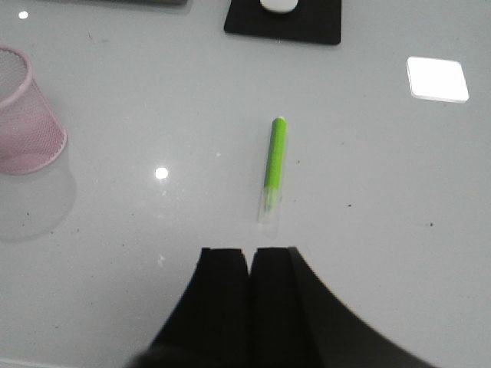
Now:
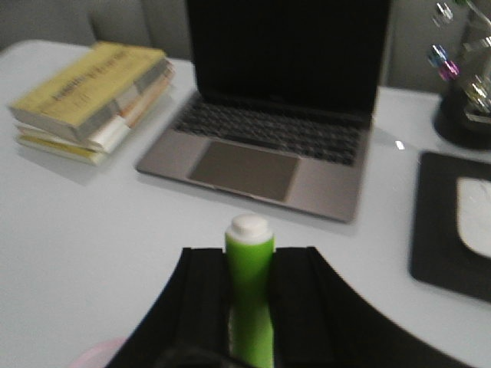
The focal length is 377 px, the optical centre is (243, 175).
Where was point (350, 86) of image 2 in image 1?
out of view
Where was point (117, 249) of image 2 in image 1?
out of view
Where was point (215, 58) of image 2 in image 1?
out of view
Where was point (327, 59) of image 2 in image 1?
out of view
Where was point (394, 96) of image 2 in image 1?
out of view
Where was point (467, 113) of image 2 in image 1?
out of view
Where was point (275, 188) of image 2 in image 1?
out of view
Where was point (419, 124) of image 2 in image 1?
out of view
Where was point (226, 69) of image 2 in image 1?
out of view
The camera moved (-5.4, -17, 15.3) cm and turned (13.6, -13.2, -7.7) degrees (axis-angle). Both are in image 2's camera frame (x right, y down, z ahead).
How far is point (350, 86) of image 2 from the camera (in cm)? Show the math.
In image 1: out of view, so can't triangulate
Depth ≈ 56.6 cm
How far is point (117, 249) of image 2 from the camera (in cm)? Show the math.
In image 1: out of view, so can't triangulate
Depth ≈ 44.5 cm
